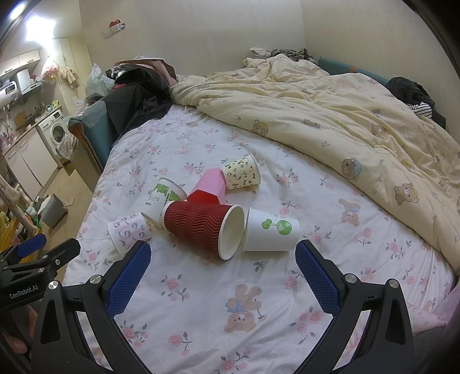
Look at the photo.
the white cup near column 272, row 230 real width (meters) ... 0.05
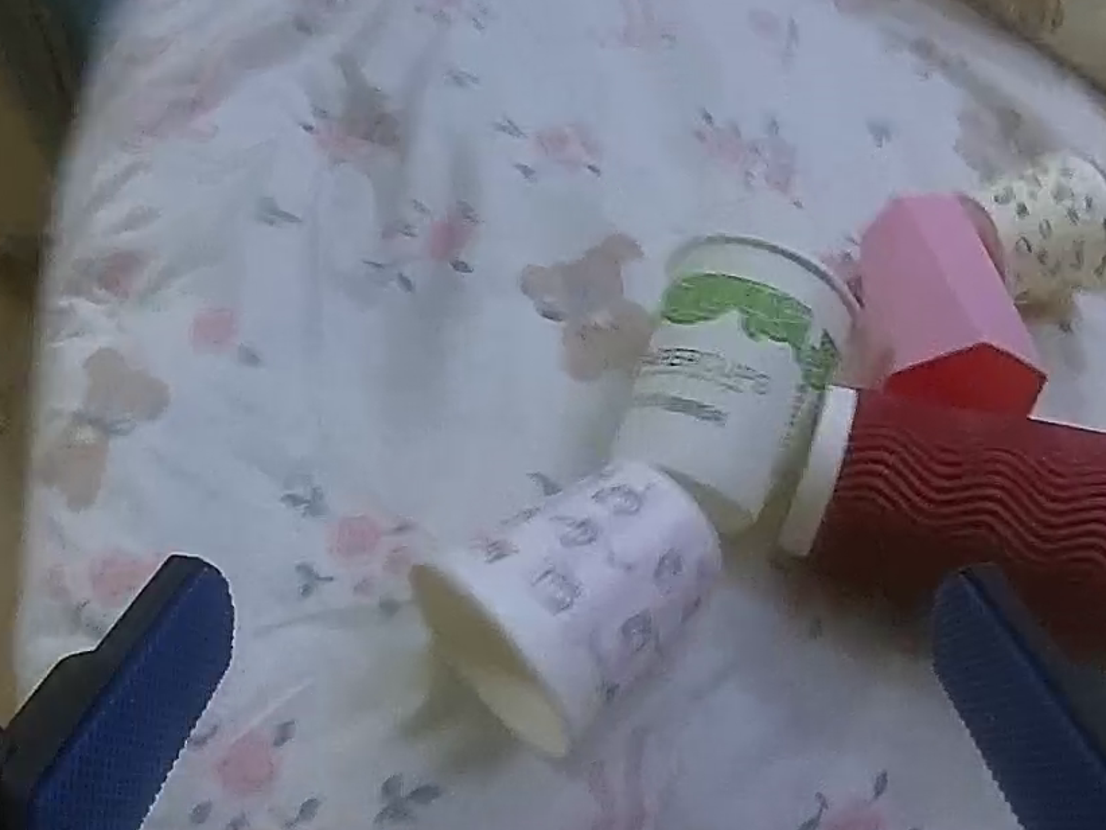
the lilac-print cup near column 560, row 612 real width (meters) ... 0.06
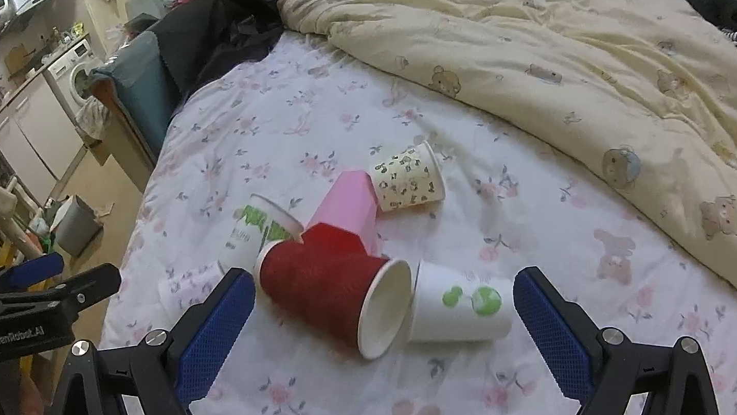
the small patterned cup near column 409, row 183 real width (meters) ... 0.07
